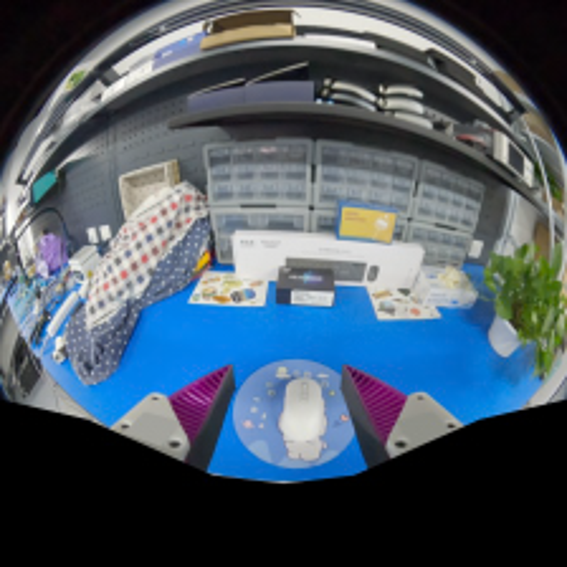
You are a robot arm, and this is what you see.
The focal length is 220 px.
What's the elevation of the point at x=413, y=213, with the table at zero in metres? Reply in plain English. Measured up from the table, the point at x=413, y=213 is at 0.220 m.
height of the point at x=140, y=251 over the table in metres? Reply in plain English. Measured up from the table, the point at x=140, y=251 is at 0.152 m.
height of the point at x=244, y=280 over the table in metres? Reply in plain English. Measured up from the table, the point at x=244, y=280 is at 0.000 m.
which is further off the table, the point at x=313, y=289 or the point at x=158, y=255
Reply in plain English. The one that's higher is the point at x=158, y=255.
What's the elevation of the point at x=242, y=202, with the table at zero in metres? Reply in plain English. Measured up from the table, the point at x=242, y=202 is at 0.209 m.
